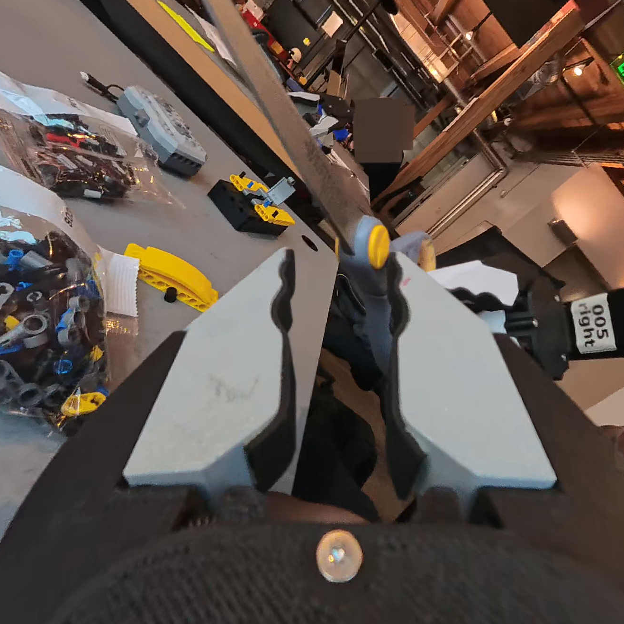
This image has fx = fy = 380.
[request] How much distance separates the camera from the spot at <499, 87> in centimetres? Return JSON.
[reply] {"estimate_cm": 327}
[request] Is the spot at <439, 278> more than 10 cm from where the picture was taken? Return JSON.
[reply] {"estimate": true}
[request] Given the spot at <621, 22> and the spot at <51, 350>, return the one closer to the camera. Return JSON.
[reply] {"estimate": "spot at <51, 350>"}
[request] Depth estimate for the spot at <108, 162>, please. I need it in centimetres. Return JSON.
[reply] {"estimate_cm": 31}
[request] Along the viewing direction, how far away is the spot at <1, 292> in centimetres? Return JSON.
[reply] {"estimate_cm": 16}
[request] distance camera the spot at <88, 397>
I need it in centimetres. Return JSON.
[reply] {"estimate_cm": 17}
